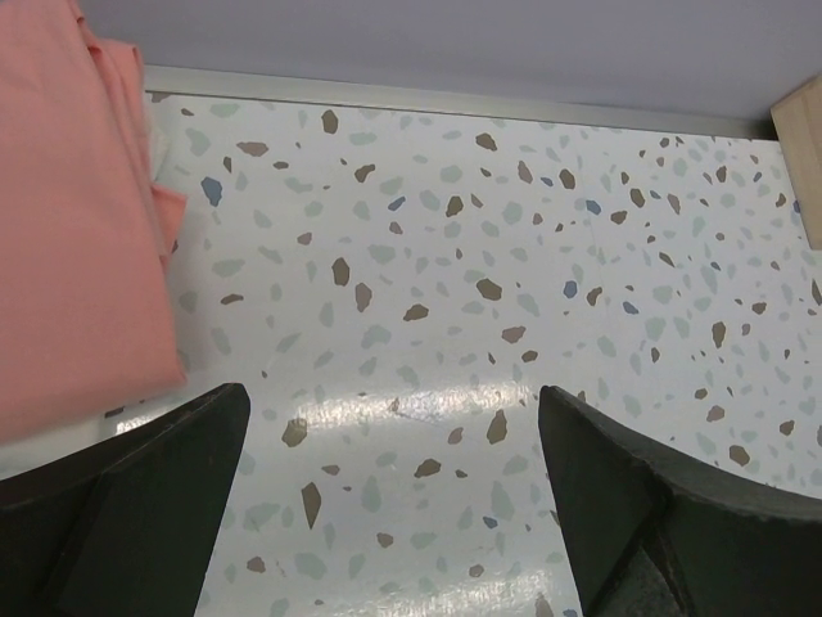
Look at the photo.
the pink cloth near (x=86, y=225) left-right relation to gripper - Left
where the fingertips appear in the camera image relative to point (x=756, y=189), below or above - Below
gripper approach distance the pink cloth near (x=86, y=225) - 0.127m
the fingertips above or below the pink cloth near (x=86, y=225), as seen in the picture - Below
